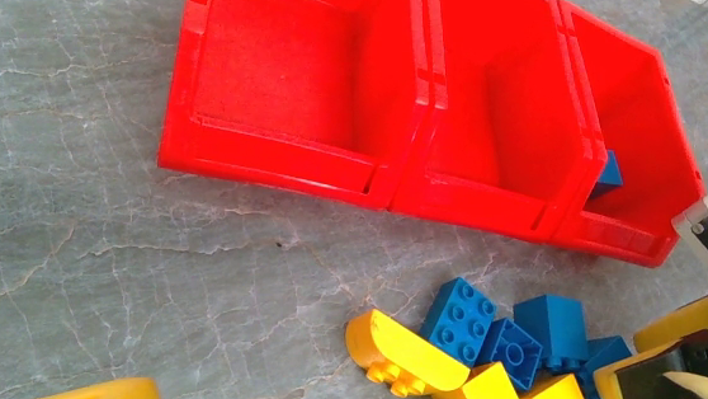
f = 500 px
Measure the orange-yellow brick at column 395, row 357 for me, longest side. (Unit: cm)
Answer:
6.0 cm.
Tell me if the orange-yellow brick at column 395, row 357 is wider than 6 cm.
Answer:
No.
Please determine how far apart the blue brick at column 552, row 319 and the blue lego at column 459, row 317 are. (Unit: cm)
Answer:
6.4 cm.
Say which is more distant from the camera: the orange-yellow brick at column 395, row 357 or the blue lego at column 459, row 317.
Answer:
The blue lego.
